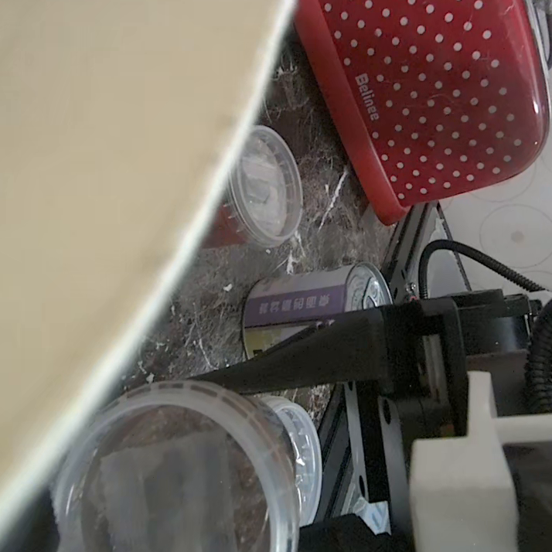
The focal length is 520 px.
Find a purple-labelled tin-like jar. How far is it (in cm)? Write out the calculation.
Position in the image: (298, 308)
Endpoints: (241, 324), (378, 272)
Size in pixels = sqrt((378 - 241)^2 + (324 - 272)^2) = 147 px
Real size ≈ 10.1 cm
Distance = focal length * real size / size in pixels = 520 * 10.1 / 147 = 35.7 cm
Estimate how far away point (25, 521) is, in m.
0.082
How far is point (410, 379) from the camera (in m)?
0.185
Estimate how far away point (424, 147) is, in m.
0.496
